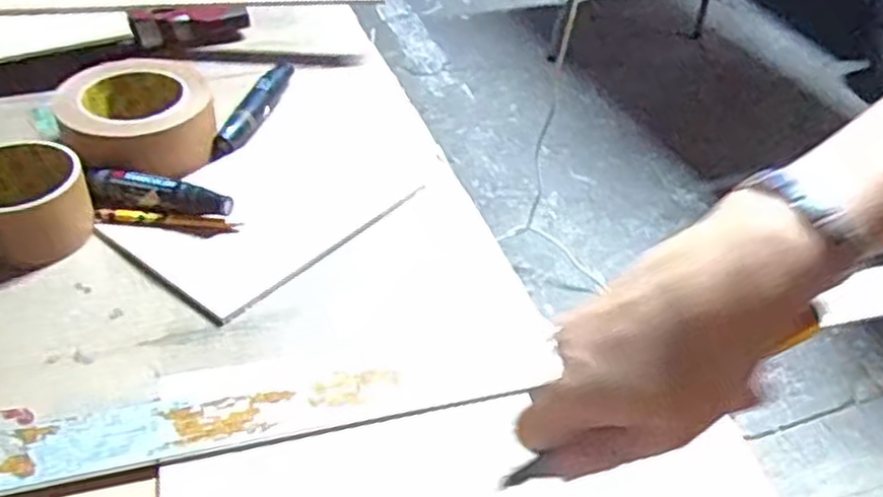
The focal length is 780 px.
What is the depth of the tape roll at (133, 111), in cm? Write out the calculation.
Edge pixels: (52, 112), (215, 113)
Physical span across the view ≈ 12.8 cm
Span in pixels = √((215 − 52)² + (113 − 112)²) = 163 px
Depth = focal length × physical span / span in pixels = 780 × 12.8 / 163 = 61.3 cm
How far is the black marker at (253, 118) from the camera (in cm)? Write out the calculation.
Edge pixels: (288, 63), (212, 161)
Physical span across the view ≈ 10.6 cm
Span in pixels = √((288 − 212)² + (161 − 63)²) = 124 px
Depth = focal length × physical span / span in pixels = 780 × 10.6 / 124 = 66.7 cm
